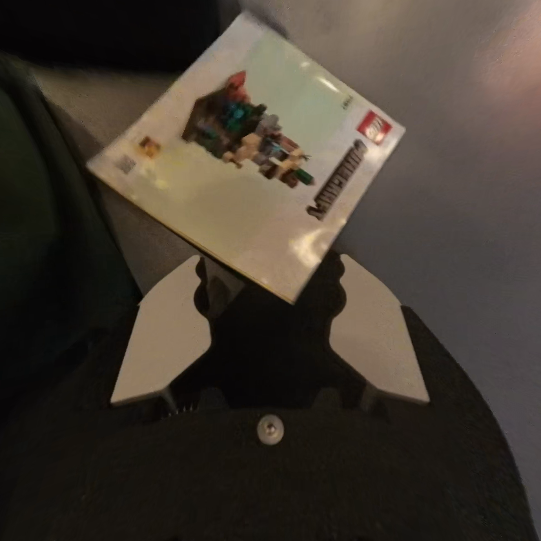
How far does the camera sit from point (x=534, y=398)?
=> 19.7 cm.
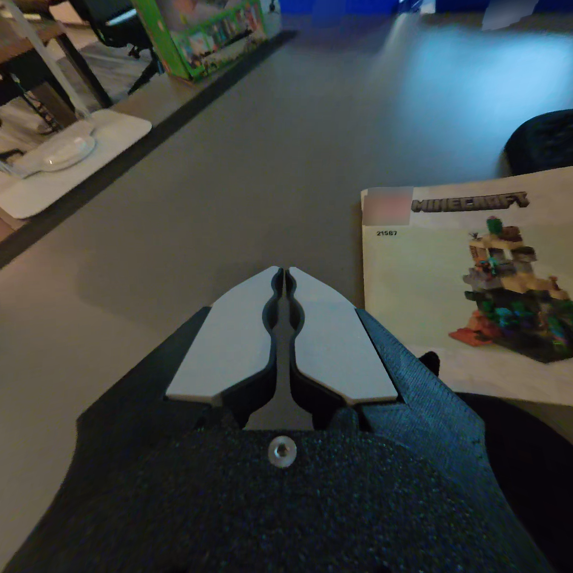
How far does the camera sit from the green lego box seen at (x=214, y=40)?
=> 41.5 cm.
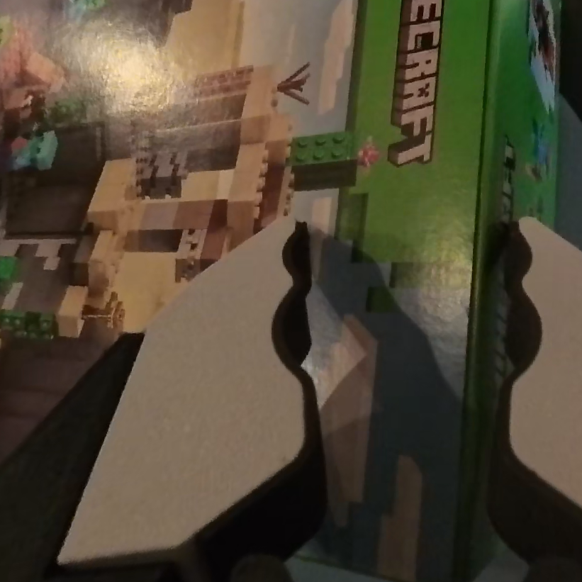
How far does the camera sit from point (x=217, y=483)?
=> 7.3 cm.
